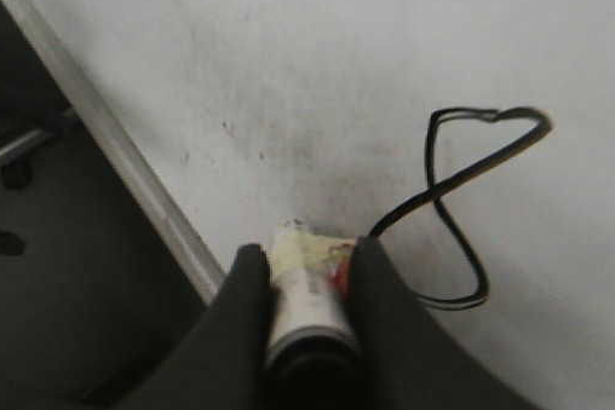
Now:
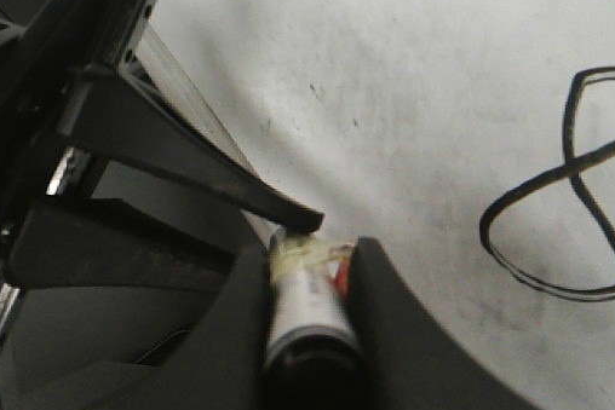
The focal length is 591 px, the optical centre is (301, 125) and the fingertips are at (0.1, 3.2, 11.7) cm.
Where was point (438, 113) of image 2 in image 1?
[329, 146]
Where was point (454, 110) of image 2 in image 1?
[341, 144]
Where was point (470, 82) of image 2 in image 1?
[352, 120]
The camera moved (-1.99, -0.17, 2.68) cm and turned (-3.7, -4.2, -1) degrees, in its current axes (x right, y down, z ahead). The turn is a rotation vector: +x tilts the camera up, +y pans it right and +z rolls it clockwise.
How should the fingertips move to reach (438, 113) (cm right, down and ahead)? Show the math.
In image 1: (329, 146)
Lens distortion: small
With the camera's turn undone = (329, 146) rotated by (3.7, 4.2, 1) degrees = (373, 109)
Parallax in x = 373 - 438 = -65 px
Pixels from centre = 373 - 301 = 72 px
Depth = (focal length * move right - pixels from centre * move ahead) / parallax = (591 * (-1.99) - 72 * 2.68) / (-65) = (-1176.09 - 192.96) / (-65) = -1369.05 / (-65) = 21.1 cm
Right of the camera = (x - centre x) * depth / focal length = (438 - 301) * 21.1 / 591 = 4.9 cm
Down from the camera = (y - centre y) * depth / focal length = (113 - 125) * 21.1 / 591 = -0.4 cm
From the fingertips = (right, down, depth) - fingertips = (4.9, -0.4, 21.1) - (0.1, 3.2, 11.7) = (4.8, -3.6, 9.4) cm
Between the fingers? no
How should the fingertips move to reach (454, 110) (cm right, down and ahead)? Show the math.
In image 1: (341, 144)
Lens distortion: small
With the camera's turn undone = (341, 144) rotated by (3.7, 4.2, 1) degrees = (385, 107)
Parallax in x = 385 - 454 = -69 px
Pixels from centre = 385 - 301 = 84 px
Depth = (focal length * move right - pixels from centre * move ahead) / parallax = (591 * (-1.99) - 84 * 2.68) / (-69) = (-1176.09 - 225.12) / (-69) = -1401.21 / (-69) = 20.3 cm
Right of the camera = (x - centre x) * depth / focal length = (454 - 301) * 20.3 / 591 = 5.3 cm
Down from the camera = (y - centre y) * depth / focal length = (110 - 125) * 20.3 / 591 = -0.5 cm
From the fingertips = (right, down, depth) - fingertips = (5.3, -0.5, 20.3) - (0.1, 3.2, 11.7) = (5.2, -3.7, 8.6) cm
Between the fingers? no
